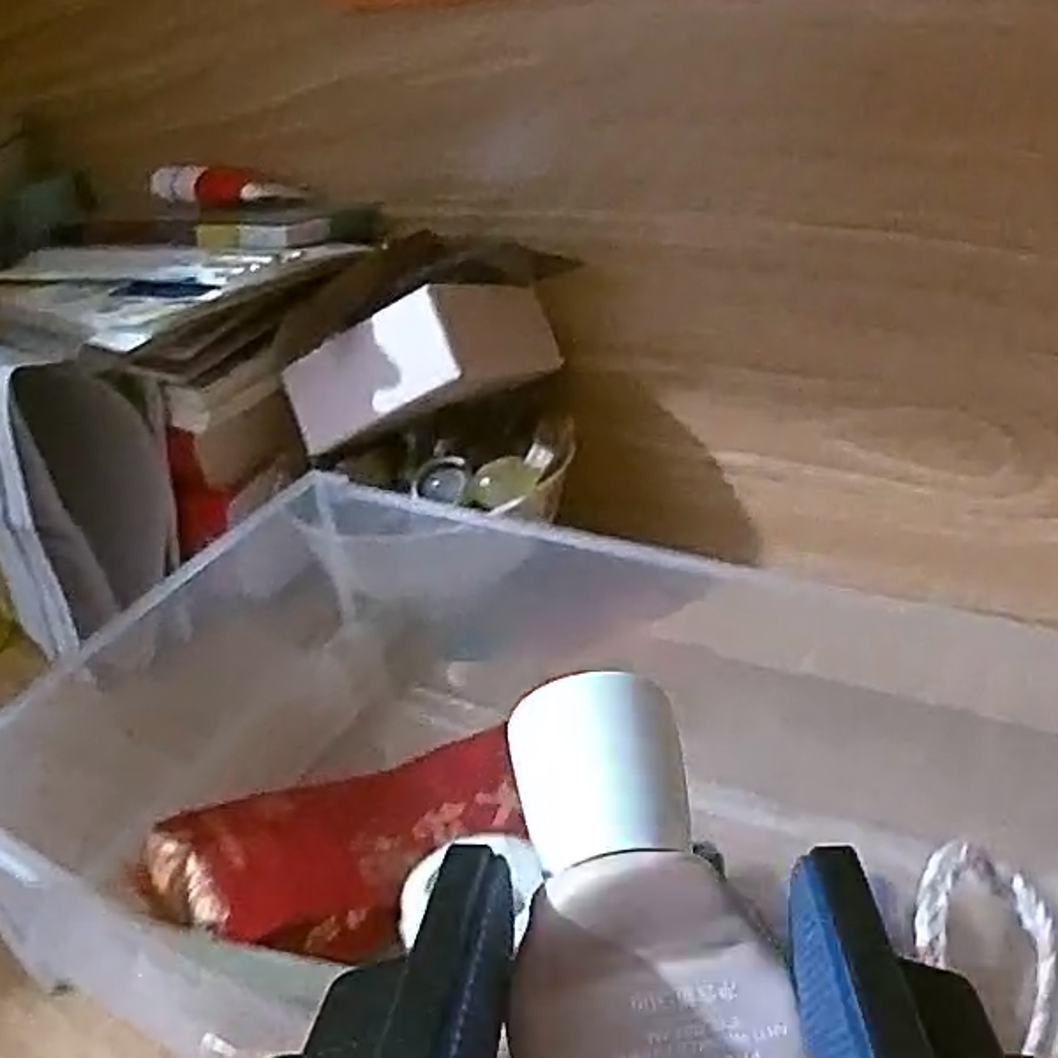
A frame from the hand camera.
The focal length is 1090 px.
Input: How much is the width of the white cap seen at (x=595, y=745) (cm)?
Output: approximately 2.0 cm
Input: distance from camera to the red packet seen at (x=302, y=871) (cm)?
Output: approximately 26.7 cm
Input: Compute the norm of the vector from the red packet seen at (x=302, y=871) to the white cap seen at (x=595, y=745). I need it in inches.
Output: approximately 6.6 in
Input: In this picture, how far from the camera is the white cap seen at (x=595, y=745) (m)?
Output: approximately 0.129 m
